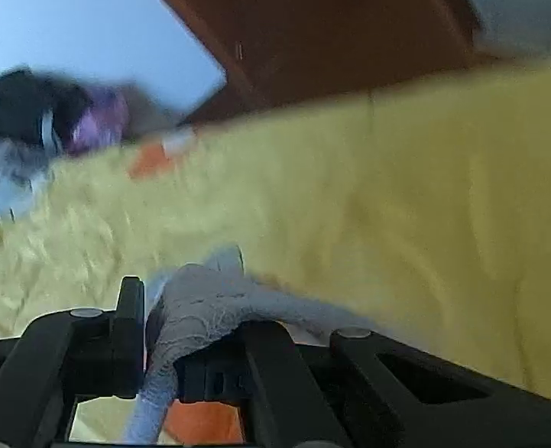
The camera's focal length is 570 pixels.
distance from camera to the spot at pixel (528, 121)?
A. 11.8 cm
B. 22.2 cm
B
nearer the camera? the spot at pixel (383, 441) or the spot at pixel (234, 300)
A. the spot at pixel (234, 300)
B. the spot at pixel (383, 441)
B
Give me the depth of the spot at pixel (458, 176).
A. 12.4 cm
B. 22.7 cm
B
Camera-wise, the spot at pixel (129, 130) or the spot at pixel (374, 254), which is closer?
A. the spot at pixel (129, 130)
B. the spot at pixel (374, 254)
B
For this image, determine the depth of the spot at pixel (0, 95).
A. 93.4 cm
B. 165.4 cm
B
